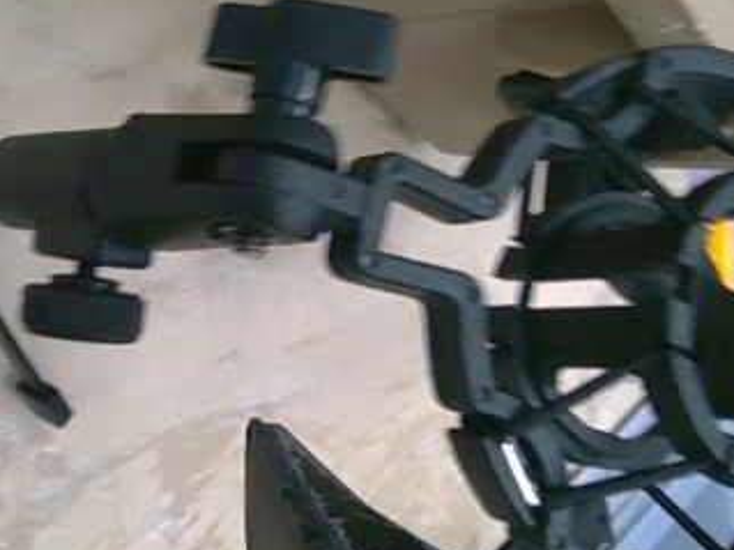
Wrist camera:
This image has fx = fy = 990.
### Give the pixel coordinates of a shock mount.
(143, 176)

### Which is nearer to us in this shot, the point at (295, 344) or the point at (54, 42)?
The point at (54, 42) is nearer the lens.

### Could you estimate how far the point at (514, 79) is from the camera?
About 33.2 centimetres.

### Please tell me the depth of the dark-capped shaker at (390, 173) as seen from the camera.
No dark-capped shaker in view, so I can't say.

